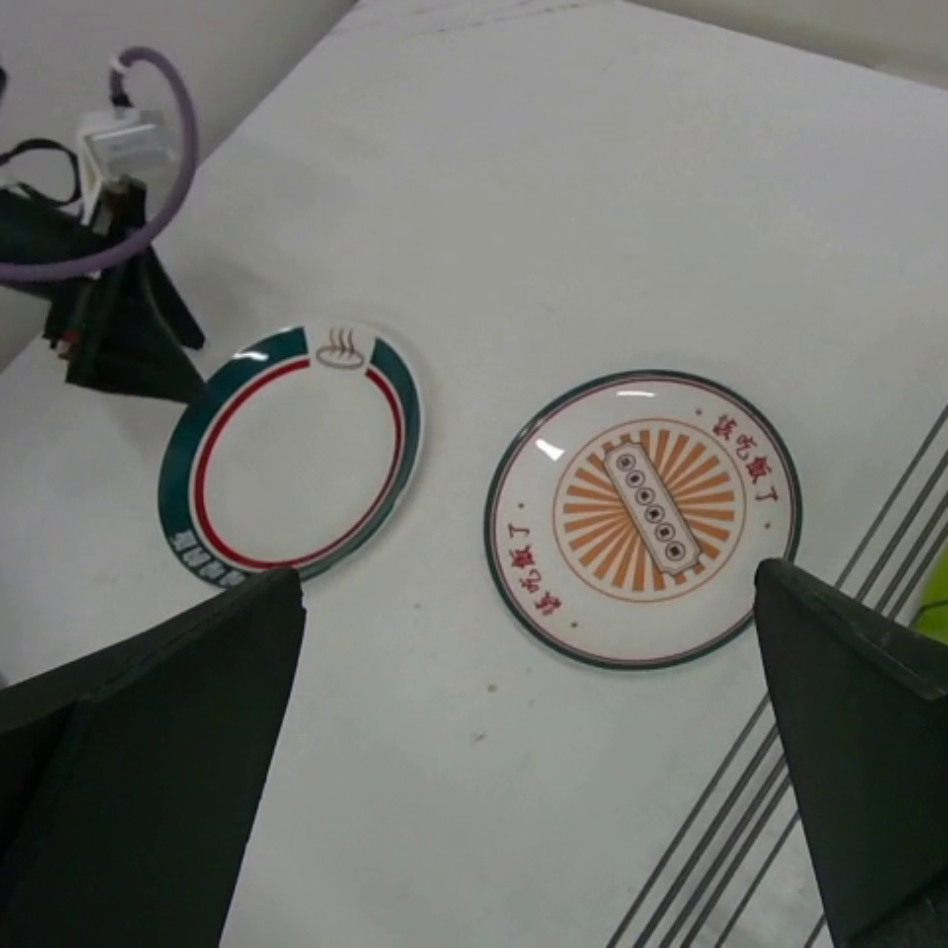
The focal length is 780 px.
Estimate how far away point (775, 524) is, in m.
0.421
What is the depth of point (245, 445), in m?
0.547
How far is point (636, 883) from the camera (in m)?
0.379
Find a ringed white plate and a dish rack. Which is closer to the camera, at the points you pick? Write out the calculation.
Ringed white plate: pixel (644, 492), depth: about 45.4 cm
Dish rack: pixel (733, 877), depth: about 36.9 cm
Depths: 36.9 < 45.4
Closer: dish rack
